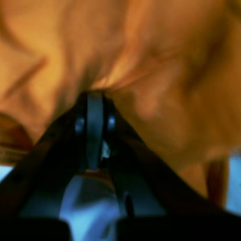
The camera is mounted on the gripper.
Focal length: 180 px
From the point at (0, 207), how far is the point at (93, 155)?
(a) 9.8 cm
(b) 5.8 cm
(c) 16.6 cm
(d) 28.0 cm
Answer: (b)
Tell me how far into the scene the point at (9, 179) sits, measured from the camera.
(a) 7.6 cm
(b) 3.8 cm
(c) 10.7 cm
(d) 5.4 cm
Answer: (d)
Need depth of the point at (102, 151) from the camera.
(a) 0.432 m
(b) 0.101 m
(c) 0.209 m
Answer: (b)
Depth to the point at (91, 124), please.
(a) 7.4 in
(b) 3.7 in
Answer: (b)
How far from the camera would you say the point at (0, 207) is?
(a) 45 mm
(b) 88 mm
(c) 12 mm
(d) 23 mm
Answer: (a)
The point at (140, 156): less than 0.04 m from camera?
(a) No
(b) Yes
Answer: (a)
